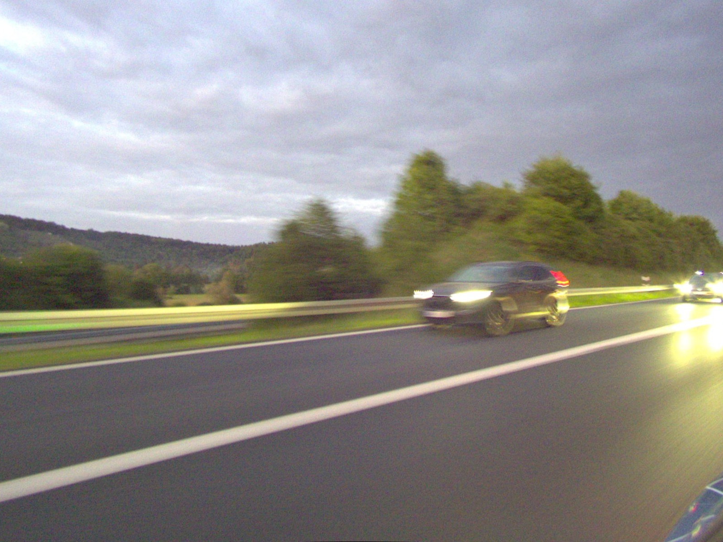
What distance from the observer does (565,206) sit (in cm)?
3315

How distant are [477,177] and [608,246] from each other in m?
12.3

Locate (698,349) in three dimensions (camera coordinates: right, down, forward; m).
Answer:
(6.18, 1.39, 8.27)

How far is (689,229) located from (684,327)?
63.0m

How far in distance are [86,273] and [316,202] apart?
40.2 metres

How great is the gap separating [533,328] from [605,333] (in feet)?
4.98

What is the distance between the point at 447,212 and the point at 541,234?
25.0 ft

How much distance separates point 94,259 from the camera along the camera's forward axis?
59.0 metres

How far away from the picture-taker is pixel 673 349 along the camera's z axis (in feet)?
27.3

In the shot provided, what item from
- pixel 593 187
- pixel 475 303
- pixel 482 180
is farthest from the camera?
pixel 482 180

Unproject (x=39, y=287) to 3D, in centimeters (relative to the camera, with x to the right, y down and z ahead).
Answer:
(-3775, 184, 5256)

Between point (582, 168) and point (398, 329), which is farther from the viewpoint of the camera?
point (582, 168)

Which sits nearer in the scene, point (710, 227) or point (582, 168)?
point (582, 168)

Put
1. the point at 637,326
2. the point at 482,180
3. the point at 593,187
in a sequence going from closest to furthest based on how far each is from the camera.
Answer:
1. the point at 637,326
2. the point at 593,187
3. the point at 482,180

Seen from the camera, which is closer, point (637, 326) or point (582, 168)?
point (637, 326)

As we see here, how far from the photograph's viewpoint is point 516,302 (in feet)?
33.6

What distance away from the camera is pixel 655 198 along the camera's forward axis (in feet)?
196

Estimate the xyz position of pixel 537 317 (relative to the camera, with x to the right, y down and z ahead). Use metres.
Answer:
(4.21, 1.07, 10.79)

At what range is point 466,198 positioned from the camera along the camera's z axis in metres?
37.3

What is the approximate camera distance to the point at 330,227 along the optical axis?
103ft

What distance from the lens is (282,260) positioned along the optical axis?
95.4 ft

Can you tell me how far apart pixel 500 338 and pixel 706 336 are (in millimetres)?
4806

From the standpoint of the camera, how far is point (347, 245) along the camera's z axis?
114 ft
